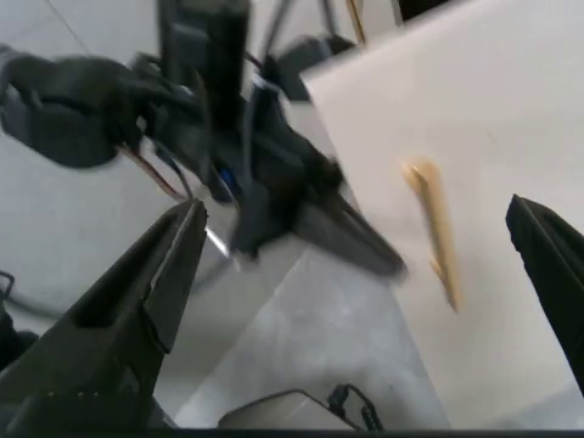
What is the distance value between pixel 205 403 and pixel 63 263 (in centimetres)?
52.3

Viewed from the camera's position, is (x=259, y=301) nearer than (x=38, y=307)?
No

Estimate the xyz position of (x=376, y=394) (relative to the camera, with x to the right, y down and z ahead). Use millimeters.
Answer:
(184, 382, 850)

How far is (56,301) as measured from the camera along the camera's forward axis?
787 mm

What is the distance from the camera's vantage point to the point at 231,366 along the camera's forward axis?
107.8 cm

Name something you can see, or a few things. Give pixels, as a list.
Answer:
- open cupboard door (550, 145)

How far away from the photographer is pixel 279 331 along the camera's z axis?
1068 mm

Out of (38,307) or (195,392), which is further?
(195,392)

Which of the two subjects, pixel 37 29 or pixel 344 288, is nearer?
pixel 37 29

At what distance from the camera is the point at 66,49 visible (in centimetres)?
64.0

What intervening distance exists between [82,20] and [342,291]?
2.570 ft

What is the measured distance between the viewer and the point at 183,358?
1.026 m

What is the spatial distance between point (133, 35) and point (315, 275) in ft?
2.339

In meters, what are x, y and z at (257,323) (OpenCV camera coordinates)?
(-0.093, 0.289, 1.122)

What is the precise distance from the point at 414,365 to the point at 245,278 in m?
0.479

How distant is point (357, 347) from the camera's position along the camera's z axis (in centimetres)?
93.1

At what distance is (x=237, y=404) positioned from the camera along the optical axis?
100.2 centimetres

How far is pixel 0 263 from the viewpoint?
0.713m
